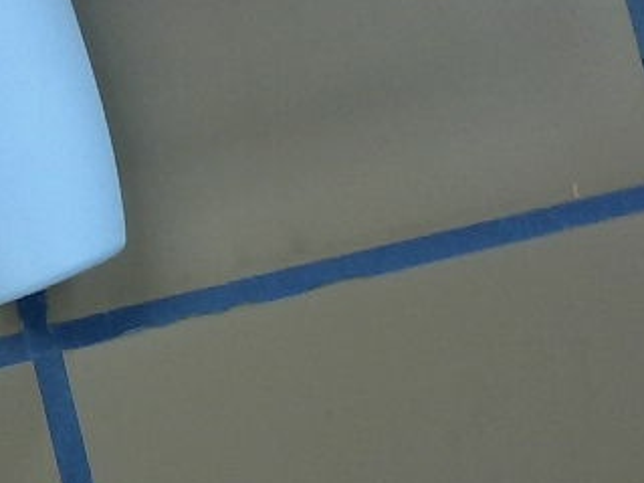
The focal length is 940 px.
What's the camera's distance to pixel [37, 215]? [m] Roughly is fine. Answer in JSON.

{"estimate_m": 0.25}

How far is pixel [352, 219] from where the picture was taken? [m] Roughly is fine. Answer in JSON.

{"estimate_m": 0.33}

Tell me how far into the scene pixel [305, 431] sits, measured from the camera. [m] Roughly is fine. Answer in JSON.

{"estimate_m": 0.32}

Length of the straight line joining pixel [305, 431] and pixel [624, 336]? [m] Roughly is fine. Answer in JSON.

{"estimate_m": 0.12}

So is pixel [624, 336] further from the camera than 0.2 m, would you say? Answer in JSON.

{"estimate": true}

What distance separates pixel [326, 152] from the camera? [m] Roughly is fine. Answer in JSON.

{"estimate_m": 0.33}

